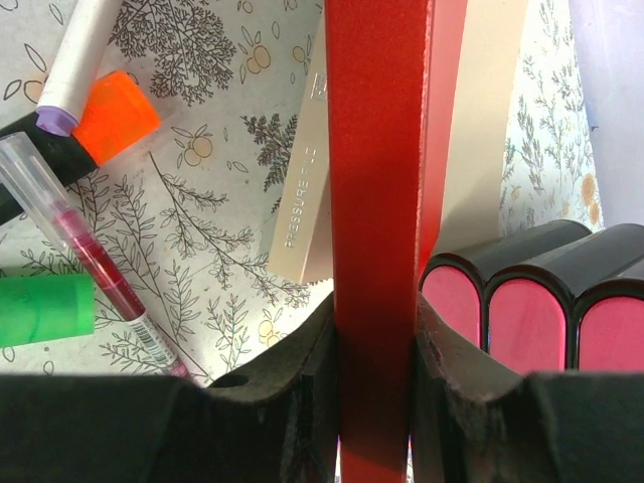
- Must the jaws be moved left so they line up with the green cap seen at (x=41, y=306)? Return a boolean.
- true
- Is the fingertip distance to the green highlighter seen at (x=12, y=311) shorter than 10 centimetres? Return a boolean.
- false
